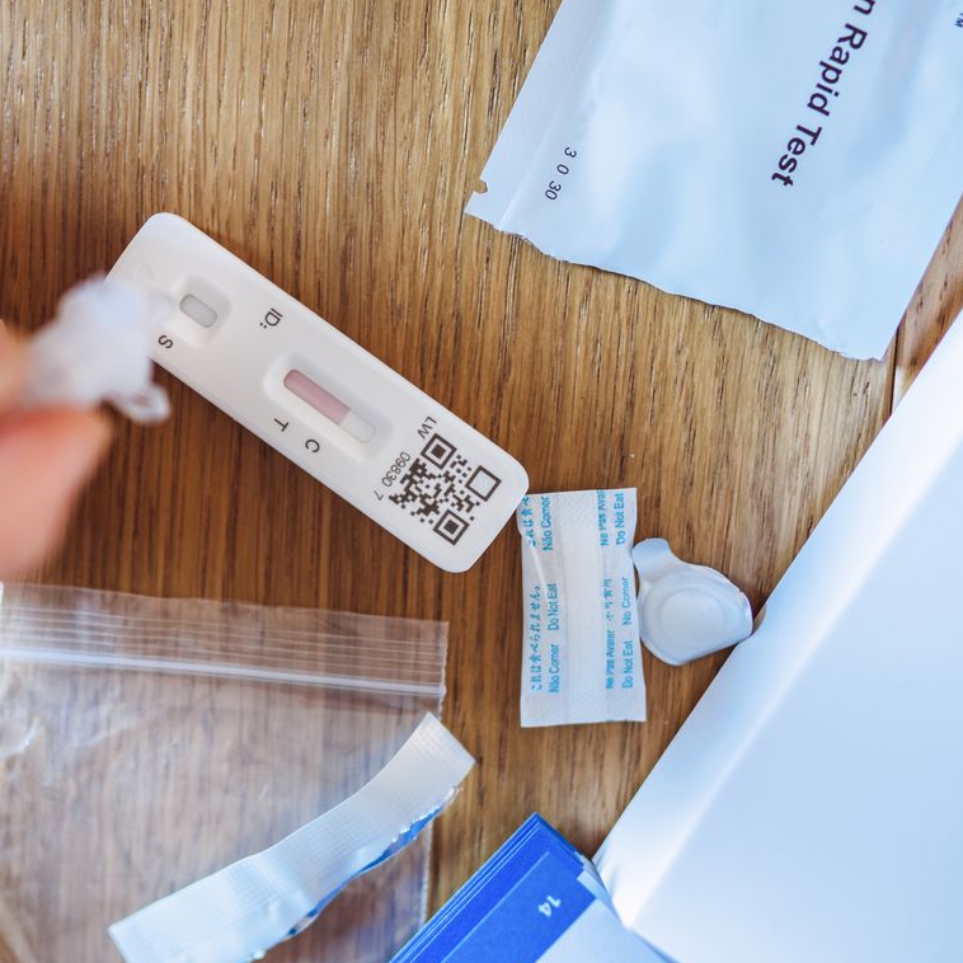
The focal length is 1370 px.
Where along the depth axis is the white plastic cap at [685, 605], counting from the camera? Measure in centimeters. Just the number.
20.2
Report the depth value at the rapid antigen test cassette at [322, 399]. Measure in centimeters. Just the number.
20.3
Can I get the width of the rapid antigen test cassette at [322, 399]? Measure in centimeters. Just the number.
2.0
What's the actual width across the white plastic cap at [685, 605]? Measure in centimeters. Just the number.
1.5
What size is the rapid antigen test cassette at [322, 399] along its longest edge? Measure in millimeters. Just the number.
69
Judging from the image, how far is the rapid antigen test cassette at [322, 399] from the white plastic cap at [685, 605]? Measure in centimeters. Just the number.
6.2
